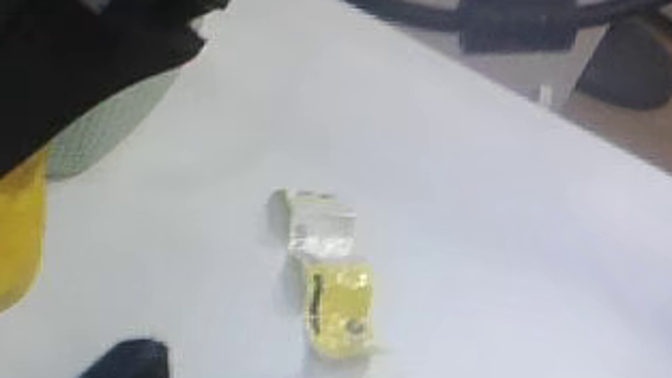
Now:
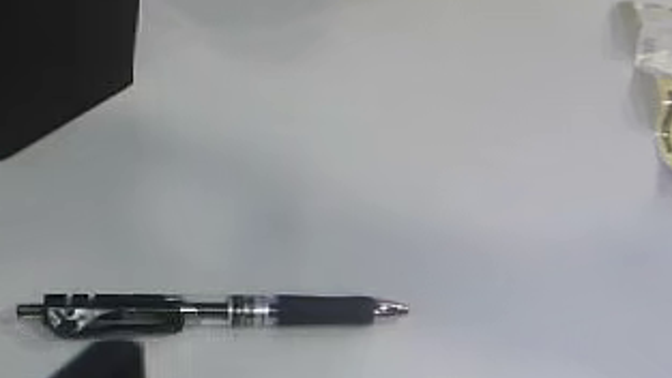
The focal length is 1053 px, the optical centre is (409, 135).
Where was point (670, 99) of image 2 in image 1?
[316, 283]
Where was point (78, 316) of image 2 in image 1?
out of view
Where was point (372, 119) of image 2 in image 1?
[14, 329]
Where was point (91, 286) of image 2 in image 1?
out of view
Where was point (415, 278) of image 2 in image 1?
out of view
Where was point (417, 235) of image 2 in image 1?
out of view
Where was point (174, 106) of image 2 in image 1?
out of view
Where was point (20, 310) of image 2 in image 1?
out of view
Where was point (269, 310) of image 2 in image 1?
out of view
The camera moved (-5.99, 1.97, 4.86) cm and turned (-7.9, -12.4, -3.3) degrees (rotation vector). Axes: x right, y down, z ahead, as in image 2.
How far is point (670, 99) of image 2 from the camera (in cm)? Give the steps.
Match in image 1: (316, 283)
Lens distortion: small
With the camera's turn undone = (316, 283) rotated by (7.9, 12.4, 3.3) degrees = (541, 138)
Disparity in x = 541 - 670 = -129 px
Pixels from centre = 541 - 409 = 132 px
Depth = (focal length × move right - pixels from centre × move ahead) / disparity = (1053 × (-5.99) - 132 × 4.86) / (-129) = (-6307.47 - 641.52) / (-129) = -6948.99 / (-129) = 53.9 cm
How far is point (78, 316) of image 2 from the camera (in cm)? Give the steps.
Match in image 1: out of view, so can't triangulate
Estimated depth ≈ 38.2 cm
